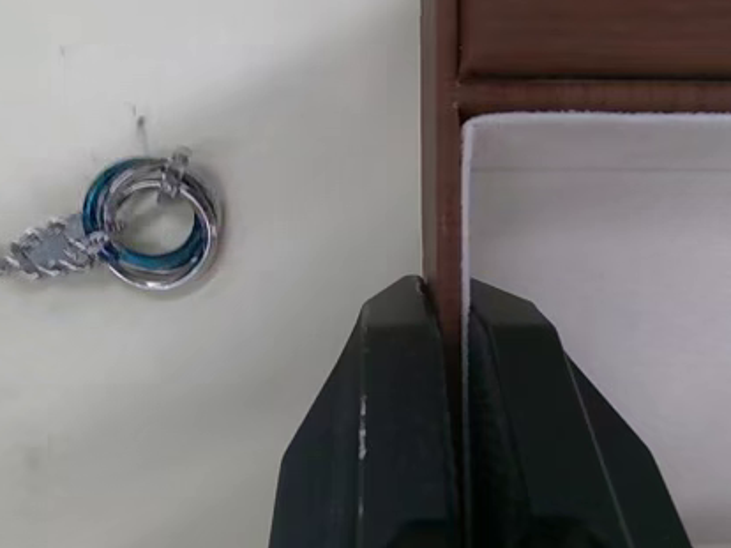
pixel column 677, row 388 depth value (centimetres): 10.8
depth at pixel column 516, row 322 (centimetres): 7.8
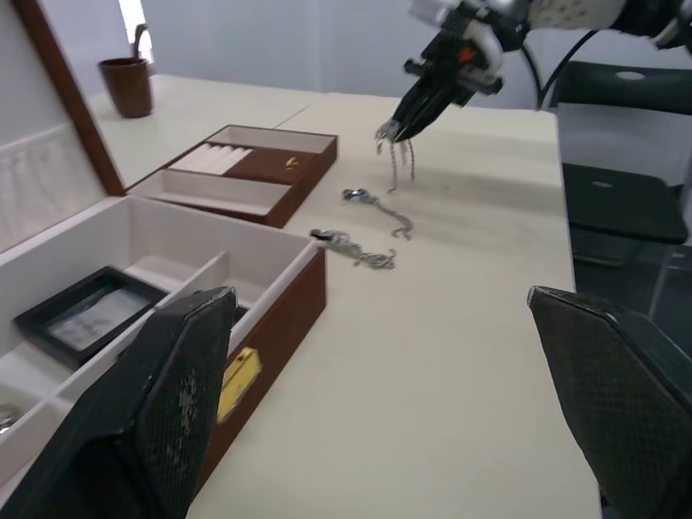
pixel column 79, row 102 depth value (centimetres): 30.1
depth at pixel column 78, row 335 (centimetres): 26.4
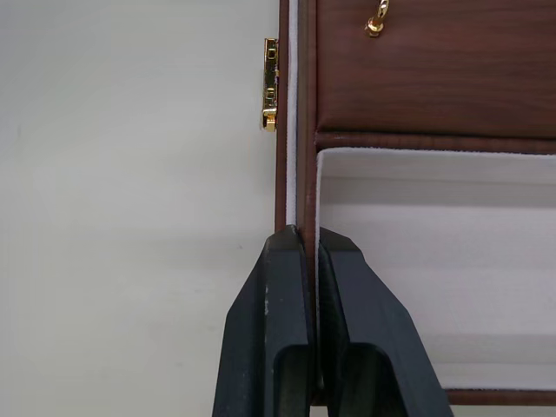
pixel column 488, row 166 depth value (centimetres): 9.5
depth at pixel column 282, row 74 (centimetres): 12.2
